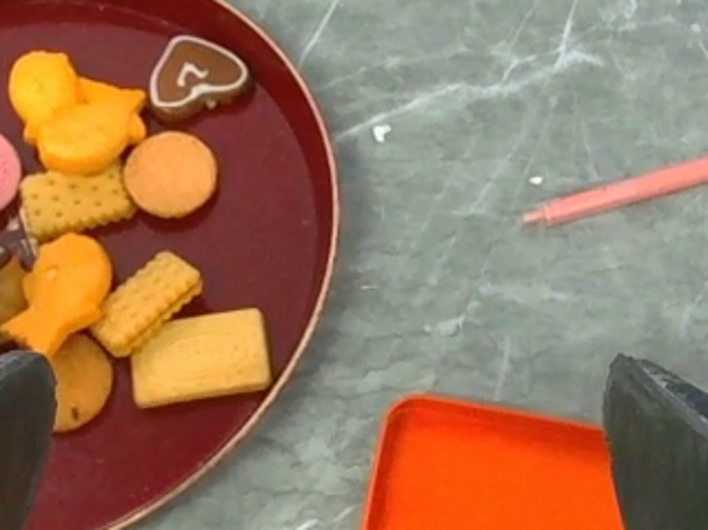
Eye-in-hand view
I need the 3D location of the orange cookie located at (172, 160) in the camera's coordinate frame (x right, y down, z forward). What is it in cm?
(-8.6, -4.4, 43.5)

